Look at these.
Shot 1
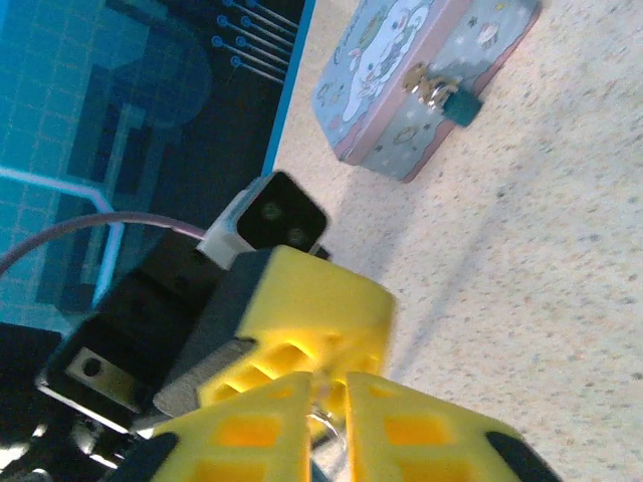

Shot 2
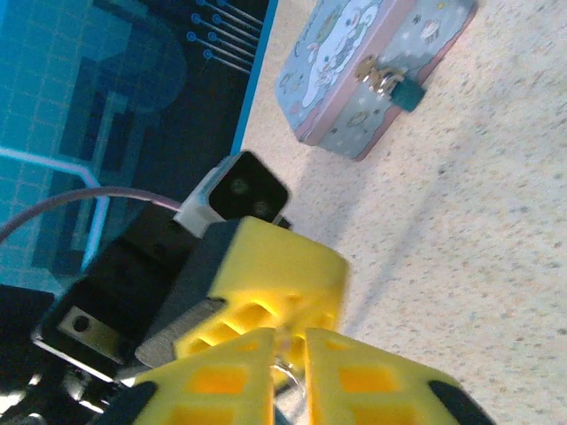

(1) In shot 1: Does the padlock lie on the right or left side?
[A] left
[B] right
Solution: B
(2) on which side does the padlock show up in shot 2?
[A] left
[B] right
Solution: B
